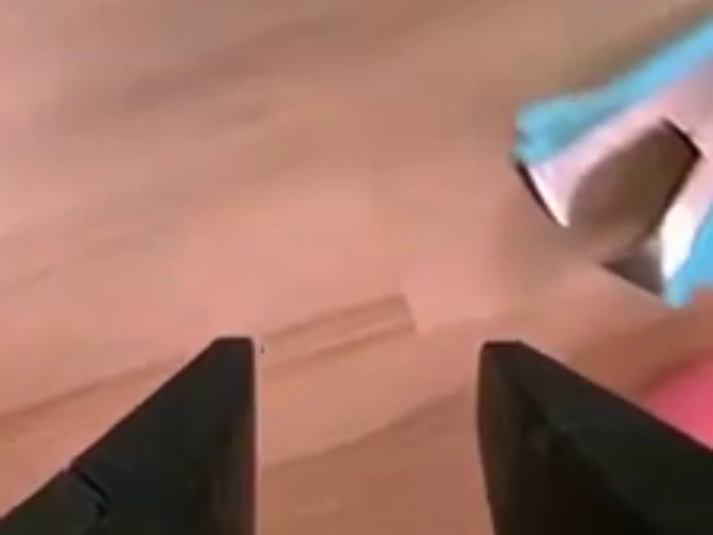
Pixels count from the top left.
depth of the surface at (635, 208)
Answer:
8.1 inches
Which has more distance from the camera: the surface at (431, 348) or the remover near (692, 192)?
Answer:
the surface at (431, 348)
What's the 3D distance the remover near (692, 192) to the surface at (431, 348)?
Answer:
2.5 inches
Depth of the surface at (612, 511) from the viewer?
Answer:
2.9 inches
What depth would a depth sensor at the camera report for the surface at (11, 192)?
Answer:
8.5 inches
Depth of the surface at (685, 335) minus depth of the surface at (682, 103)?
Answer:
1.3 inches
How far off is the surface at (335, 406) from whoever took this picture?
Answer:
9.3 inches
dist the surface at (635, 208) to the surface at (612, 511)?
Answer:
5.5 inches
